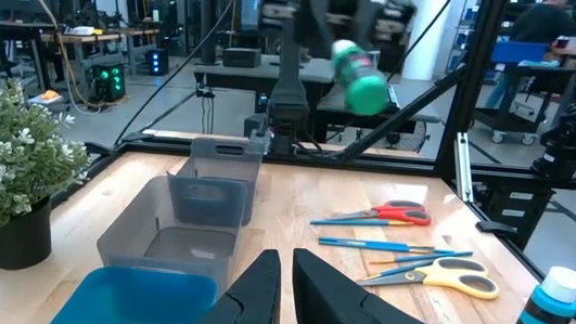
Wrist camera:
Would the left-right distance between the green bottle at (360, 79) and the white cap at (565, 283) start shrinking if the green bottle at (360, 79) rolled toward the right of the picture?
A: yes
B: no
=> A
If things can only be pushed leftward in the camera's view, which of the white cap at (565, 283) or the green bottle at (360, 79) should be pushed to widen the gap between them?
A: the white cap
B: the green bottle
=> B
